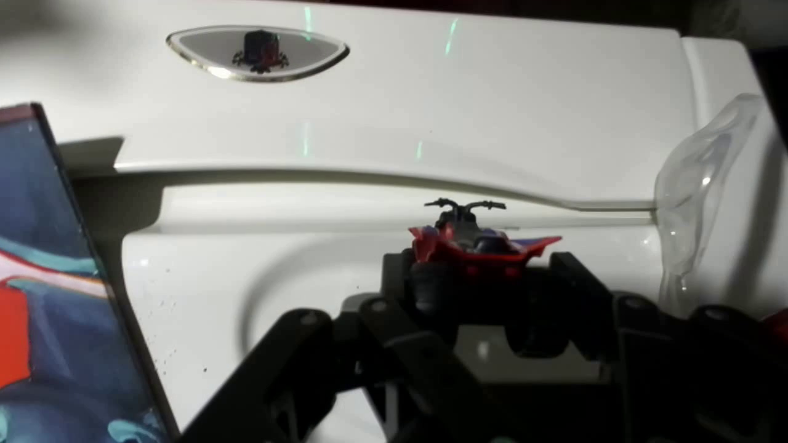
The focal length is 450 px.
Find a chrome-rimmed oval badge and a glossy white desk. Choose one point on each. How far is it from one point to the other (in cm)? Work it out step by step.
Chrome-rimmed oval badge: at (295, 56), depth: about 24.7 cm
Glossy white desk: at (523, 110), depth: about 26.0 cm
Difference in the image plane: about 13.1 cm
Depth difference = 26.0 - 24.7 = 1.3 cm
Distance = sqrt(difference in the image plane^2 + depth difference^2) = sqrt(13.1^2 + 1.3^2) = 13.2 cm
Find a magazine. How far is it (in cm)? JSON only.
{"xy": [55, 209], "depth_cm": 19.0}
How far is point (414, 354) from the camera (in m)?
0.094
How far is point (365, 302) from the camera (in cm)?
12.5
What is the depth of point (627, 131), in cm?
27.2
